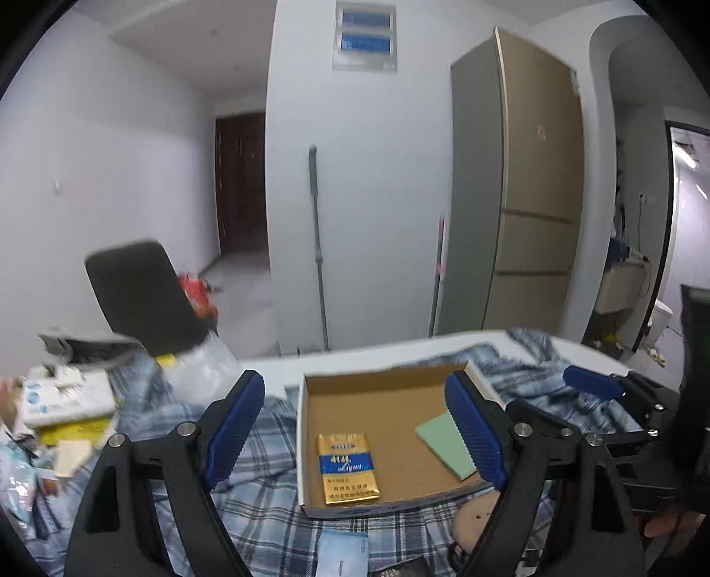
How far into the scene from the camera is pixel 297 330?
4.923 feet

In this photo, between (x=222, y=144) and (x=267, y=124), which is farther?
(x=222, y=144)

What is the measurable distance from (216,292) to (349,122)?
7.227 ft

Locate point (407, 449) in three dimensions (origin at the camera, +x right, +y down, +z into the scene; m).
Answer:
(0.060, 0.173, 0.276)

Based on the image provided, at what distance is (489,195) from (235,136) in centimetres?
363.1

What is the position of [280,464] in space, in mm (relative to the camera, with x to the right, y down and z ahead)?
(-79, 176, 244)

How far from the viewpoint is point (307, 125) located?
1.092 metres

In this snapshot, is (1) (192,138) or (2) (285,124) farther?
(1) (192,138)

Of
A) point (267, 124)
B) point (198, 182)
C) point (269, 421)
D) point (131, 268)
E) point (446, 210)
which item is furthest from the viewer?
point (198, 182)

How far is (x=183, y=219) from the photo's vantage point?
252.2 cm

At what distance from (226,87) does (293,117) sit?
9.010ft

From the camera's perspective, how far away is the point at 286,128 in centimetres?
108.4

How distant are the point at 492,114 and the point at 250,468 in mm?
1261

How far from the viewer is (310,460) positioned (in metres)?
0.259

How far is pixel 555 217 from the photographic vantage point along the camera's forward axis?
2.948 ft

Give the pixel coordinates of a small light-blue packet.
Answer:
[344,553]

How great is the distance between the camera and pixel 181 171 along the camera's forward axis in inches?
91.01

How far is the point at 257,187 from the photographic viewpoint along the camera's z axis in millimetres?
3443
